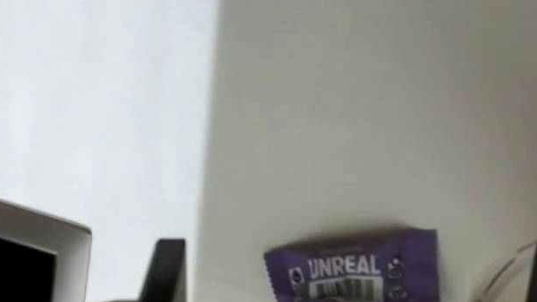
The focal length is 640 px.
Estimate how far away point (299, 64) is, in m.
0.258
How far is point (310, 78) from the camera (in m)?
0.259
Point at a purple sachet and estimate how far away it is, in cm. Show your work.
Pixel: (357, 285)
Opposite edges: (277, 300), (437, 286)
Apparent size = √((437 - 277)² + (300 - 286)²) = 161 px
True size ≈ 6.7 cm
Depth = focal length × true size / apparent size = 640 × 6.7 / 161 = 26.6 cm
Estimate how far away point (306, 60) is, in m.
0.257
